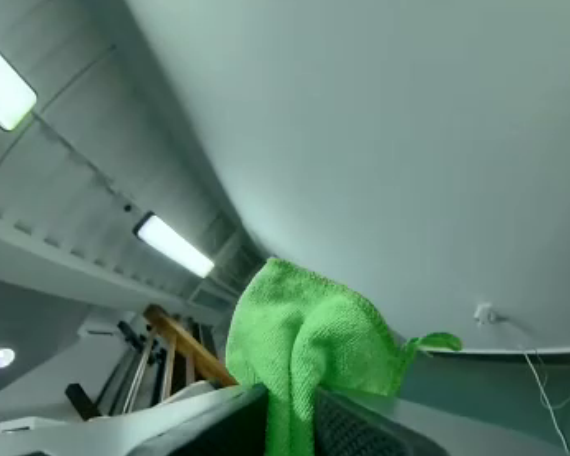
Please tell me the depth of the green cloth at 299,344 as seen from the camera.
10.9 centimeters
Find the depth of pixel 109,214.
160.3 centimeters
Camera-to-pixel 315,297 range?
12.5 centimeters
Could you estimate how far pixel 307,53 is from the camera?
55.1 centimeters
